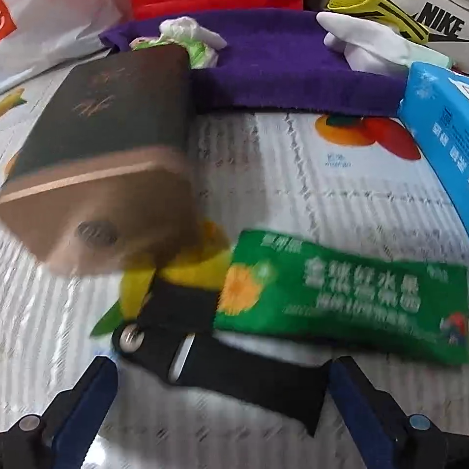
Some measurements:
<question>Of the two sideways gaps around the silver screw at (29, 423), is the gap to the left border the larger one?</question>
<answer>No</answer>
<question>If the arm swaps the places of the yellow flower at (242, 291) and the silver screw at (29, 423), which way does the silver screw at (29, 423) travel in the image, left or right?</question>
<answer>Right</answer>
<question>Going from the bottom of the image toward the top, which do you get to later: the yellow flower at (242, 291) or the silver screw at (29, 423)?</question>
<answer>The yellow flower</answer>
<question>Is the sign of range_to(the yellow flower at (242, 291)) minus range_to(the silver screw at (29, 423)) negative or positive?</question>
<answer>Positive</answer>
